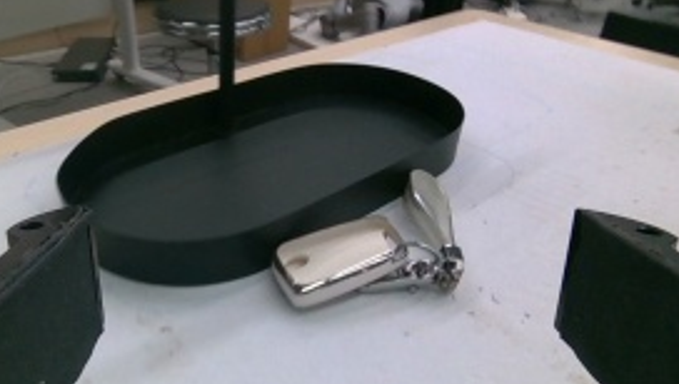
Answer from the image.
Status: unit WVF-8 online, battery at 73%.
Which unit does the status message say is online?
The unit online is WVF-8.
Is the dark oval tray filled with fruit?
No, it's empty.
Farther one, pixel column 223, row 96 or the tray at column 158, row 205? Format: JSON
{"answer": "pixel column 223, row 96"}
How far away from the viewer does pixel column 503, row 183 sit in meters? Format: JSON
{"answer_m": 0.386}
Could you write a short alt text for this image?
Shiny metal items joined by rings rest against a dark oval tray on a white tabletop.
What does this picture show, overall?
It shows a white work surface with an empty dark oval tray, some shiny silver-coloured metal pieces linked together beside it, and two black gripper fingers at the sides.
